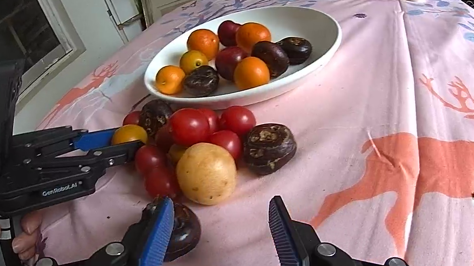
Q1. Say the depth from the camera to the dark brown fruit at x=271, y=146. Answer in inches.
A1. Approx. 6.7 inches

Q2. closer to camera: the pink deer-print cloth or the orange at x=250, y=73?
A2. The pink deer-print cloth

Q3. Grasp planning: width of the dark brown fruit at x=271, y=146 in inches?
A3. Approx. 1.6 inches

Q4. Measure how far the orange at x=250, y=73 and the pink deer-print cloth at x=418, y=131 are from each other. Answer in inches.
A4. Approx. 6.3 inches

